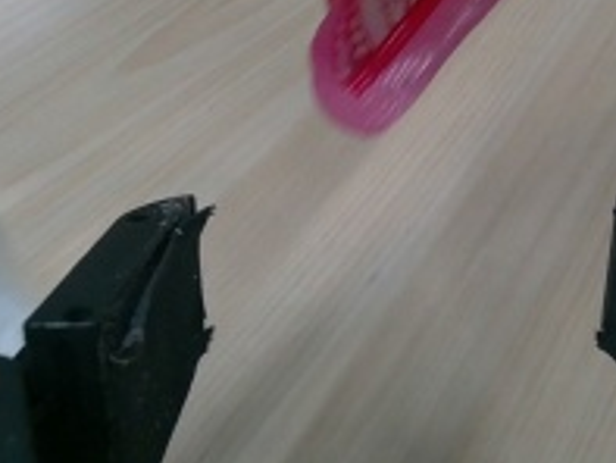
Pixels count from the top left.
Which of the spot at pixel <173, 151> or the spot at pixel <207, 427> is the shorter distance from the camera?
The spot at pixel <207, 427>.

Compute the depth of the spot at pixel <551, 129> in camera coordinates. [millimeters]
186 mm.

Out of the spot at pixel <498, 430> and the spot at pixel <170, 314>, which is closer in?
The spot at pixel <170, 314>.

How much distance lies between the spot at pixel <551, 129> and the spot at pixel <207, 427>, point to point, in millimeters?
120 mm.

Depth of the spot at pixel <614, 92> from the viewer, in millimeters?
194 mm.

